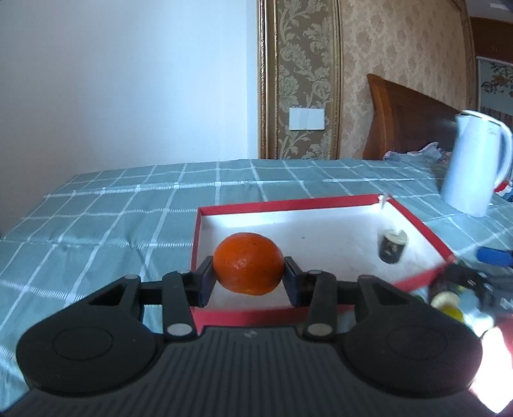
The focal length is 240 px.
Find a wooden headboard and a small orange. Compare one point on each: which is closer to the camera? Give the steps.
Wooden headboard: at (408, 119), depth ≈ 109.3 cm
Small orange: at (248, 261), depth ≈ 12.3 cm
Compare the depths: 12.3 < 109.3
Closer to the camera: small orange
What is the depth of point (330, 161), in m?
0.670
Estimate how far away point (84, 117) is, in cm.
66.6
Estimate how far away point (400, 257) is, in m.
0.260
